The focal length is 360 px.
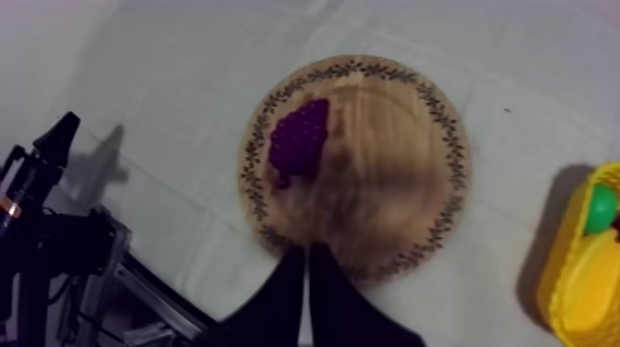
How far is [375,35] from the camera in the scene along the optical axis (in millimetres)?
487

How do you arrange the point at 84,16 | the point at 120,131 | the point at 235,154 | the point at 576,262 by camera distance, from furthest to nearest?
the point at 84,16, the point at 120,131, the point at 235,154, the point at 576,262

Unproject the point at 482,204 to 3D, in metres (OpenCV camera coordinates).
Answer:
(0.203, 0.036, 0.418)

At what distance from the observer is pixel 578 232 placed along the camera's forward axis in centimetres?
29.2

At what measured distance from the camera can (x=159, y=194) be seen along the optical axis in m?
0.514

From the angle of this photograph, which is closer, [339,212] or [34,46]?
[339,212]

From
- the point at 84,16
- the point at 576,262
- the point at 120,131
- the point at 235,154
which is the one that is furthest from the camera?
the point at 84,16

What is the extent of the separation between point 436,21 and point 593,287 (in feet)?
1.438

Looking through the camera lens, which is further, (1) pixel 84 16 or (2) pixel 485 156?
(1) pixel 84 16

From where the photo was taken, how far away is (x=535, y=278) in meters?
0.386

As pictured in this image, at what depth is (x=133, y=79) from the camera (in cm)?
56.9

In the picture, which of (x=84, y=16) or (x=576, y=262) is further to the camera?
(x=84, y=16)

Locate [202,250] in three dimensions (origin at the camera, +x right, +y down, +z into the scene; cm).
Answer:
(-16.7, 10.6, 48.2)

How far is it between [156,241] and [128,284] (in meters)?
0.093

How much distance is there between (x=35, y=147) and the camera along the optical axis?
349mm

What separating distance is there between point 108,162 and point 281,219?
0.342 m

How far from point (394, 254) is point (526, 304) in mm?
191

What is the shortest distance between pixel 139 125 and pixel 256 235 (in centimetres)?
28.7

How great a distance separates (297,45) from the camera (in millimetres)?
508

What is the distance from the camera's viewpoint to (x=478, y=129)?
43.5cm

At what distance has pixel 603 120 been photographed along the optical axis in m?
0.397

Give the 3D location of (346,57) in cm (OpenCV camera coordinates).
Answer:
(3.6, -16.3, 47.9)

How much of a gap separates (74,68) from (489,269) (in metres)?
0.853
